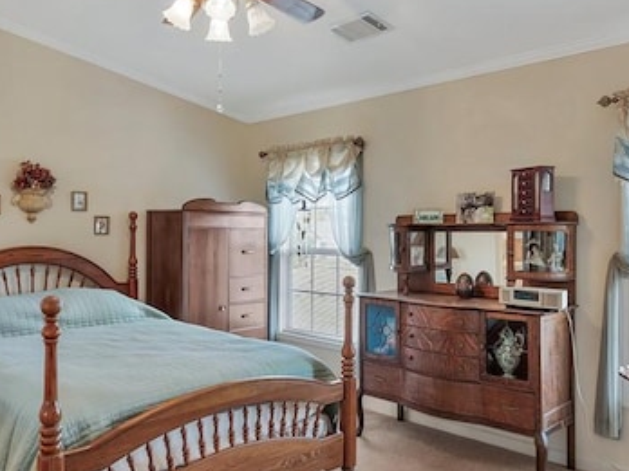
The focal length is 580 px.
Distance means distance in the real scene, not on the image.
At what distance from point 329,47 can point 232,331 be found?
2.42 meters

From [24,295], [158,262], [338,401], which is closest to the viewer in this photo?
[338,401]

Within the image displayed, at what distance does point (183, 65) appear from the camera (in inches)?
180

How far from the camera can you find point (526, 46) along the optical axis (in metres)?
3.75

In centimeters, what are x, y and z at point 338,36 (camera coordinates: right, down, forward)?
(15, -129, 384)

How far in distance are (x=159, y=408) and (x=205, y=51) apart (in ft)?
9.44

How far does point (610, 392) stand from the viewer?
3.45 m

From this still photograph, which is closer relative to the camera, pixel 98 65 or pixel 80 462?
pixel 80 462

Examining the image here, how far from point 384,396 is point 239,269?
1.72 meters

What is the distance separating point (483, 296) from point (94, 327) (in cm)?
264

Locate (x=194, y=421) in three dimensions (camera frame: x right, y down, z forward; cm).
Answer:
(-52, 81, 246)

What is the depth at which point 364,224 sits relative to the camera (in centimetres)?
471

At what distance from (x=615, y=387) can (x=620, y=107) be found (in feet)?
5.23

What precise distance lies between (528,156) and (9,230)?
12.0 ft

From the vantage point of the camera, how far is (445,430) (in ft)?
13.8

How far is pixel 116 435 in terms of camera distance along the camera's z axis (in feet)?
7.02

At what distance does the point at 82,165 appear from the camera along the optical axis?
4.51m

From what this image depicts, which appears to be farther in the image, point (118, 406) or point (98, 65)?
point (98, 65)

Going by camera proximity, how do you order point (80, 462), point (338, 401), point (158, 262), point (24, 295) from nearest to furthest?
point (80, 462) → point (338, 401) → point (24, 295) → point (158, 262)

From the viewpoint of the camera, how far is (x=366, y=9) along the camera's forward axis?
11.3 ft

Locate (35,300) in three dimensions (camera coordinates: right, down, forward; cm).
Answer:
(-191, 44, 382)

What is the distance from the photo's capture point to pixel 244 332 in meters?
5.01

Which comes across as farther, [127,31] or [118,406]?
[127,31]
